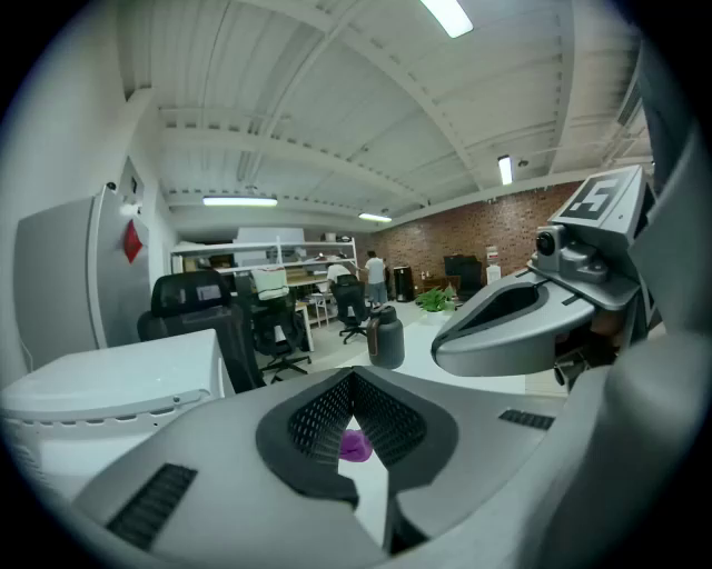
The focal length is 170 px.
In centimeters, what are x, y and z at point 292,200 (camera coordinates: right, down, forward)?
(-139.7, -182.6, 346.5)

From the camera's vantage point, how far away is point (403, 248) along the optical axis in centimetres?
523.8

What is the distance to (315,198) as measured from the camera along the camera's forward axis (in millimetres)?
3657

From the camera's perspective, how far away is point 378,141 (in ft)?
6.70

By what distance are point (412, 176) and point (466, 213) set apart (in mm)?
2114

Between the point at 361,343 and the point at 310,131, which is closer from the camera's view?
the point at 310,131

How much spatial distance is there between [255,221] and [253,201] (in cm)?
99.3

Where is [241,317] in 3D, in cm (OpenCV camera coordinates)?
(-54.4, 17.6, 72.2)

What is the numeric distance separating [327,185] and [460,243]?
3.74 meters

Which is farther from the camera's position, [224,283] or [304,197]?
[304,197]

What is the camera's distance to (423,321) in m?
0.97

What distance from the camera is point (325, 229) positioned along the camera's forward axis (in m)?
4.59

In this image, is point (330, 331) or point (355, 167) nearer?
point (355, 167)

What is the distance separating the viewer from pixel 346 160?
8.040 feet

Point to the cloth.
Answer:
(357, 447)

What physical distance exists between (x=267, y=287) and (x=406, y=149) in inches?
111.33

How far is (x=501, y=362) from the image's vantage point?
70mm

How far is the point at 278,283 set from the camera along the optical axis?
1.46 meters
